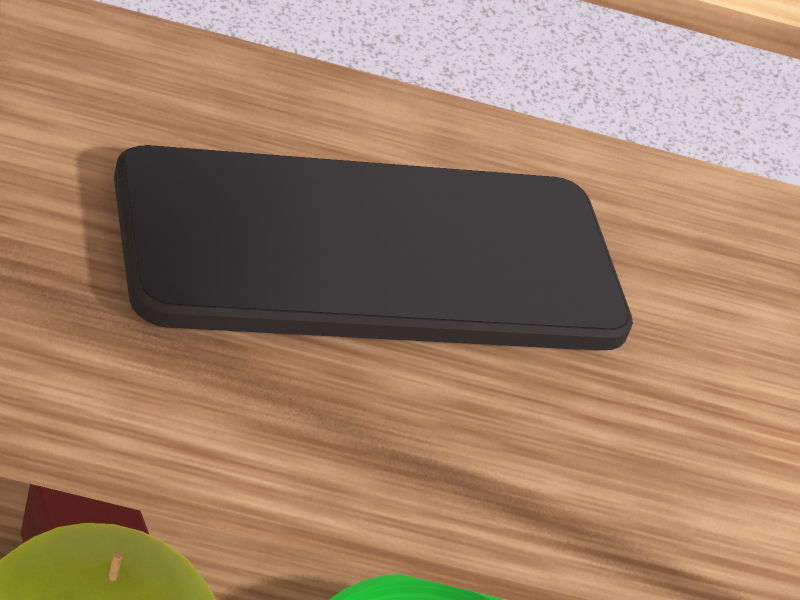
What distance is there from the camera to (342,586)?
2.473ft

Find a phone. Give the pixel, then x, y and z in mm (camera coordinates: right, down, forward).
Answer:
(364,250), at (-10, -14, 604)

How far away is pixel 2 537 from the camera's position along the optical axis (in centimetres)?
73.3

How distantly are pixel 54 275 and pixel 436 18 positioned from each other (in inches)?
63.86

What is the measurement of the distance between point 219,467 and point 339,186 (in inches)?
4.44

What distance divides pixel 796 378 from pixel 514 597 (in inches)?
5.04

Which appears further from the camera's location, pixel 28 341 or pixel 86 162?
pixel 86 162

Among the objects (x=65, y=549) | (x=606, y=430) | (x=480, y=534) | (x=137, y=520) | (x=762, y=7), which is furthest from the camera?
(x=137, y=520)

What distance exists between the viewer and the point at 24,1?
0.664 meters

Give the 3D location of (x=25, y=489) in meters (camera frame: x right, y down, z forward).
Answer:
(-0.129, 0.065, 0.751)

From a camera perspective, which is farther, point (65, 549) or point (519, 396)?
point (65, 549)

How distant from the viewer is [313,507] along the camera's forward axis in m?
0.539

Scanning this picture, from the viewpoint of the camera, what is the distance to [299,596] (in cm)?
74.6

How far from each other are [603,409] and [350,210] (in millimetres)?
92

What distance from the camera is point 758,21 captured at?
16.78 inches

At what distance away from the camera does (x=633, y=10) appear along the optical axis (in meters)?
0.427

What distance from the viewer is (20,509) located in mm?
744

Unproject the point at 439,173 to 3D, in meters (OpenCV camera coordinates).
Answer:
(0.012, -0.037, 0.638)
